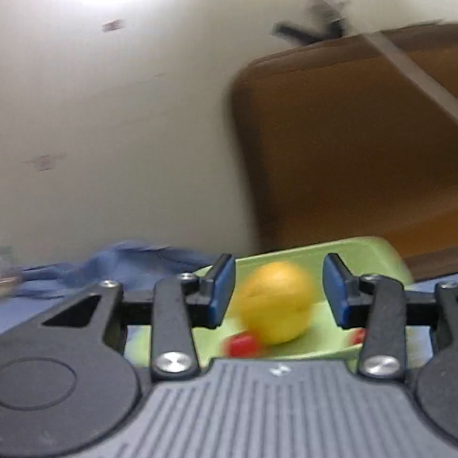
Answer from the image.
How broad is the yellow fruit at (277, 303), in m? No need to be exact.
Roughly 0.06 m
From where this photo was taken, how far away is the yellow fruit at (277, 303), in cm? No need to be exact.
Roughly 24 cm
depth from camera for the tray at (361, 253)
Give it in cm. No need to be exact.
Roughly 31 cm
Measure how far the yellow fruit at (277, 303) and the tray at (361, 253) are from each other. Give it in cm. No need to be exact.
Roughly 10 cm
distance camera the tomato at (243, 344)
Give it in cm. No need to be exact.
Roughly 22 cm
